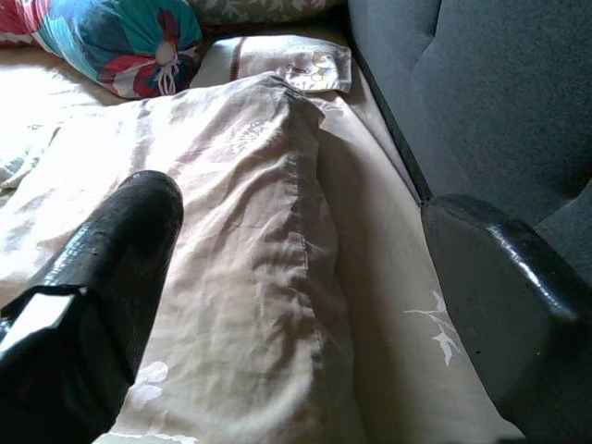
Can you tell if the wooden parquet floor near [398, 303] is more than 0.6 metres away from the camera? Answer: This photo doesn't show any wooden parquet floor.
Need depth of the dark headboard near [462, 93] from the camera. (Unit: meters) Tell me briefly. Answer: Around 0.322 metres.
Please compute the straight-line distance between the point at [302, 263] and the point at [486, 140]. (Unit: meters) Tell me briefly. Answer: Roughly 0.176 metres in a straight line.
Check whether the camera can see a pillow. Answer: Yes
